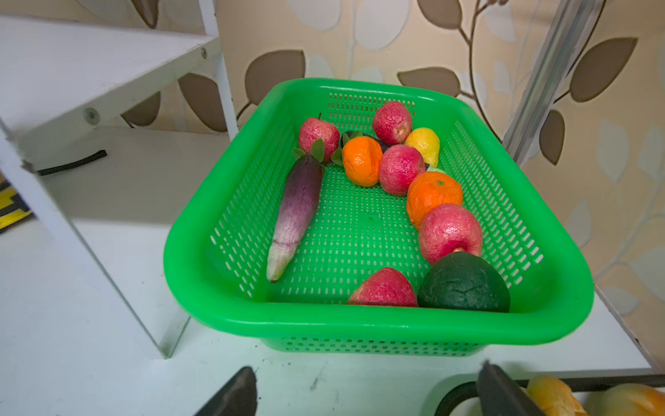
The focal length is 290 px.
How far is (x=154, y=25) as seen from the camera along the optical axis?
45.7 cm

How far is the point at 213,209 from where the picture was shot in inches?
8.12

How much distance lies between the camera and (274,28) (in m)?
0.44

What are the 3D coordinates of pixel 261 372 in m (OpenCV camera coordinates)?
(-0.051, 0.114, 0.214)

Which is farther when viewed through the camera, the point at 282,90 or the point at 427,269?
the point at 282,90

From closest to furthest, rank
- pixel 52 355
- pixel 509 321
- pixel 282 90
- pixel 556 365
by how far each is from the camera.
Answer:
pixel 509 321 → pixel 556 365 → pixel 52 355 → pixel 282 90

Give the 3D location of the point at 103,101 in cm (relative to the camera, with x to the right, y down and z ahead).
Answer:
(-11.2, -4.9, 16.0)

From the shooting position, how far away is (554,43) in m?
0.40

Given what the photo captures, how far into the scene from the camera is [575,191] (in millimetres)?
378

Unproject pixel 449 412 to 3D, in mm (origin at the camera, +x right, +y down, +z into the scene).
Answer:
(77, 127, 175)

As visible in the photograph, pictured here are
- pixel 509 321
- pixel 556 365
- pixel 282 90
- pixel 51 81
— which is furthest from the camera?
pixel 282 90

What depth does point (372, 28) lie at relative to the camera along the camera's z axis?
1.413ft

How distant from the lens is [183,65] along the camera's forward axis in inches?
8.94

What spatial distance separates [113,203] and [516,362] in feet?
1.45

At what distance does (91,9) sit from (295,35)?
277mm

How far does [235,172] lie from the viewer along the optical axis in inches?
9.53

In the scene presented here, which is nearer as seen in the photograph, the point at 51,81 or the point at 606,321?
the point at 51,81

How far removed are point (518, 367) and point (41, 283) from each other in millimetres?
406

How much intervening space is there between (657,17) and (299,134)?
440mm

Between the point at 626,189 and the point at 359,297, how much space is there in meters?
0.36

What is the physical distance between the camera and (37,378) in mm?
217

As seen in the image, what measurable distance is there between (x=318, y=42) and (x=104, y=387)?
44.1 centimetres

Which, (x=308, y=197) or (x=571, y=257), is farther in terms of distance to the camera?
(x=308, y=197)
